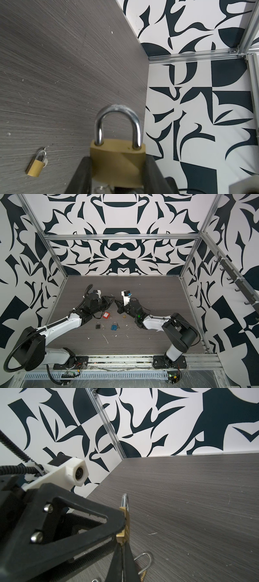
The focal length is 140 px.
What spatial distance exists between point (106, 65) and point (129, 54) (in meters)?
0.173

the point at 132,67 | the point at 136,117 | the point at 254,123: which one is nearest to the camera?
the point at 136,117

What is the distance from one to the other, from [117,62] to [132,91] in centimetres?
15.5

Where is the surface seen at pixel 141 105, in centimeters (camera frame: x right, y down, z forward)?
(4.9, 3.3, 67.5)

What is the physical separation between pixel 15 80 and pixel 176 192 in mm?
243

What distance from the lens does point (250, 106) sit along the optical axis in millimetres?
644

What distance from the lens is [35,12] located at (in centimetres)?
20.7

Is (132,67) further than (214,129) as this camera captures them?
No

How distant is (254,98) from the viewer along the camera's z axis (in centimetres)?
62.6

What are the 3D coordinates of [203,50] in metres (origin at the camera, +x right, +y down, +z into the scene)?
(0.363, -0.222, 0.741)

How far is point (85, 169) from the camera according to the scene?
3.15 inches

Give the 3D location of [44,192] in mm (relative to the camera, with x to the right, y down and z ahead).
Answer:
(-143, 147, 240)

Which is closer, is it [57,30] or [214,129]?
[57,30]

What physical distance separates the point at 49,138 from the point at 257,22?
2.275ft

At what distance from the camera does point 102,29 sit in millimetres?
380

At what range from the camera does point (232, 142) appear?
2.095 ft

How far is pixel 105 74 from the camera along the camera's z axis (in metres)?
0.401

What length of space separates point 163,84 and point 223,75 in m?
0.268

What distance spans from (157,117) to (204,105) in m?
0.221

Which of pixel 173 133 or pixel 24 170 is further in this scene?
pixel 173 133

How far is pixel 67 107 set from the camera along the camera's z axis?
0.911 ft

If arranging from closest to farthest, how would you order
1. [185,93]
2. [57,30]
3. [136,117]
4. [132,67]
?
1. [136,117]
2. [57,30]
3. [132,67]
4. [185,93]

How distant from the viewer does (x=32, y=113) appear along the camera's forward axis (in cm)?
21.3
